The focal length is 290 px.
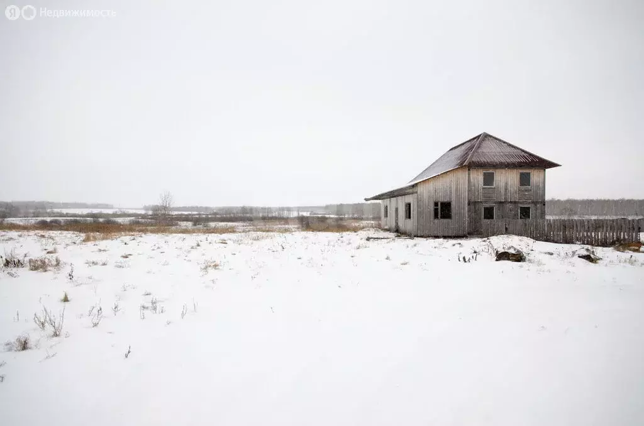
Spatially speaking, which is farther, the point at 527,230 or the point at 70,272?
the point at 527,230

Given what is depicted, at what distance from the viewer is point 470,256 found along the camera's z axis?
10.6 m

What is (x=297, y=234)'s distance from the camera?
21422mm

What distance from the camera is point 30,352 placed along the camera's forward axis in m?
4.06

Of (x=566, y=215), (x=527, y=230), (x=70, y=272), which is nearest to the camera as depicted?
(x=70, y=272)

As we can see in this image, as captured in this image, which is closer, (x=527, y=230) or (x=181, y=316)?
(x=181, y=316)

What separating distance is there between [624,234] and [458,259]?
11742 mm

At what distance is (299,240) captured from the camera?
1741 centimetres

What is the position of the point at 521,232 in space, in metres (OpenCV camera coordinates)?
(12.28, 1.22, 17.98)

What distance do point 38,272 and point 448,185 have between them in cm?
2076

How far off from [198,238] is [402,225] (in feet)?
50.3

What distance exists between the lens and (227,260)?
10656 millimetres

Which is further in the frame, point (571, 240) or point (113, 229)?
point (113, 229)

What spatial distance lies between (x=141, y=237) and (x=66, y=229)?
53.3 ft

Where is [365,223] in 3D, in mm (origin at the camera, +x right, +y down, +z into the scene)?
(6546, 1648, 43656)

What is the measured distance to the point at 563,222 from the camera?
50.9 feet

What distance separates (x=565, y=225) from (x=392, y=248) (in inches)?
388

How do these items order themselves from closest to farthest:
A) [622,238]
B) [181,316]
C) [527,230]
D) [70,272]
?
[181,316]
[70,272]
[622,238]
[527,230]

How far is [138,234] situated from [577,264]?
24.6 metres

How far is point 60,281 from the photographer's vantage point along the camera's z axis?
7426 millimetres

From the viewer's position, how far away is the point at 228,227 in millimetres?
36125

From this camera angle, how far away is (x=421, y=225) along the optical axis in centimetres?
2027

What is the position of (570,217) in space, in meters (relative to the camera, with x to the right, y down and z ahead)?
(53.57, 0.88, 62.78)
